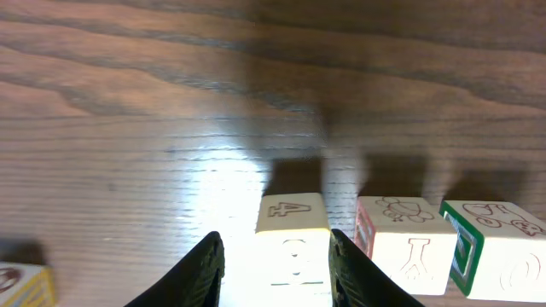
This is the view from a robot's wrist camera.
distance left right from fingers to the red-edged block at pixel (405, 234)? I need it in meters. Around 0.051m right.
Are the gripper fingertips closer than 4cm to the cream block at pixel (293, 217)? Yes.
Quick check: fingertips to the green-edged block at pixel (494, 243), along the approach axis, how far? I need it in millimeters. Still 7mm.
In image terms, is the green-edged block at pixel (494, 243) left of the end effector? No.
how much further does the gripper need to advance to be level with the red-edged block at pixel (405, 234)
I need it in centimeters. Close to 0.9cm.
